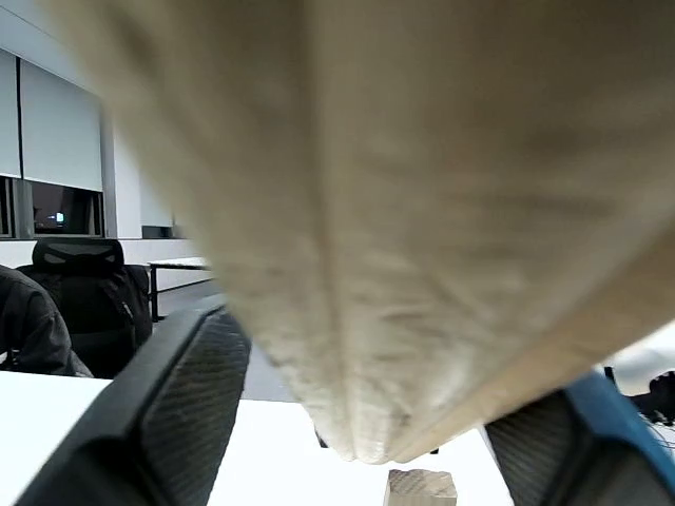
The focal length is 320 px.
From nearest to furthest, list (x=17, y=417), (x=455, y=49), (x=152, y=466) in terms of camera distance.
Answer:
1. (x=455, y=49)
2. (x=152, y=466)
3. (x=17, y=417)

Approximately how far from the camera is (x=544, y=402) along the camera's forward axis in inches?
2.21

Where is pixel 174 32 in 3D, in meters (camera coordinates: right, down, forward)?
(-0.015, -0.021, 0.028)

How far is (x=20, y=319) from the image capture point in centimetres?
87.3

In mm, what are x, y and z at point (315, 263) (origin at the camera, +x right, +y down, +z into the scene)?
(-4, -1, 43)

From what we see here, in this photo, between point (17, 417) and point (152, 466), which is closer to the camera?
point (152, 466)

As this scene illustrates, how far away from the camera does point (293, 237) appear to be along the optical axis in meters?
0.040

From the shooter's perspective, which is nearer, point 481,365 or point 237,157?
point 237,157

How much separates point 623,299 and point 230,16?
5.1cm

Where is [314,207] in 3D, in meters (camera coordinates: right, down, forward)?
(-0.004, -0.008, 0.037)

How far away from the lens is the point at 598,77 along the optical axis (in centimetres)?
2.8

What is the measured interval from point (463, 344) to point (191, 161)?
0.046 metres

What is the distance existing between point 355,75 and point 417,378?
2.04 inches

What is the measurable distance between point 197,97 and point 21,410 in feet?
2.819

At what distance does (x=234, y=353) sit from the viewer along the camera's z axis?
78 mm

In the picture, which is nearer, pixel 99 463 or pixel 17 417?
pixel 99 463

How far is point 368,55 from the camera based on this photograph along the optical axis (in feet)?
0.092

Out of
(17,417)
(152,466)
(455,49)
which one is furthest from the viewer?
(17,417)

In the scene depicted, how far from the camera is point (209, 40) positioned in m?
0.028

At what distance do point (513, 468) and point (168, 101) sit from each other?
3.17 inches

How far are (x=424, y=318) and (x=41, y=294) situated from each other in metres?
1.228

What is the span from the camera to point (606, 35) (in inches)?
1.02

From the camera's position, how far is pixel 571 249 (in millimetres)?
36
